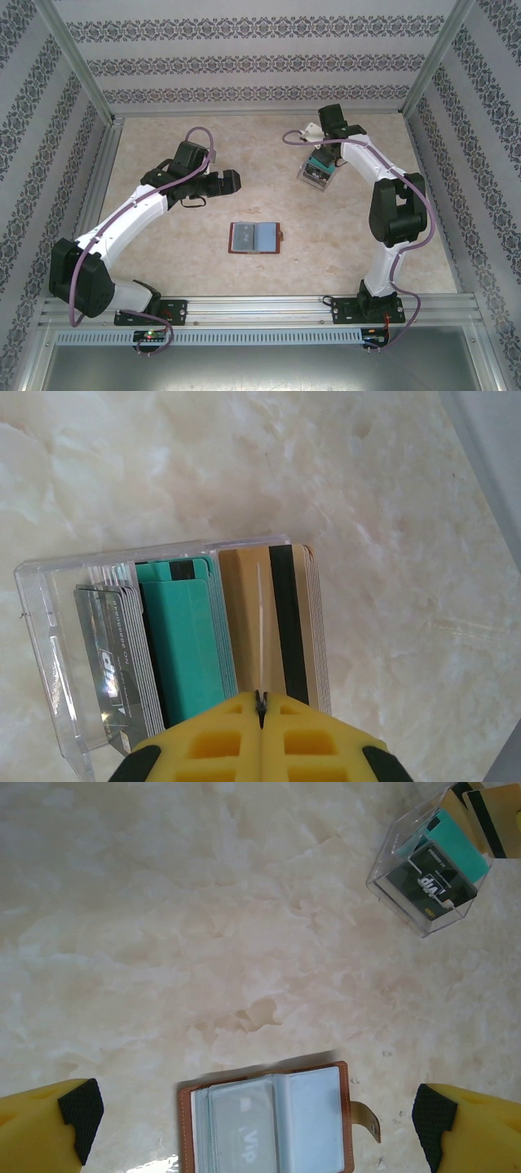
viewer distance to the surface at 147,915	243 mm.
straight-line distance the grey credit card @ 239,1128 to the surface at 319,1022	121 mm.
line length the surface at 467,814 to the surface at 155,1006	367 mm.
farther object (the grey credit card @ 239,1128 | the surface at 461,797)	The surface at 461,797.
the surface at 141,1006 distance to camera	238 mm.
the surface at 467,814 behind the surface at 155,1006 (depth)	91 mm.
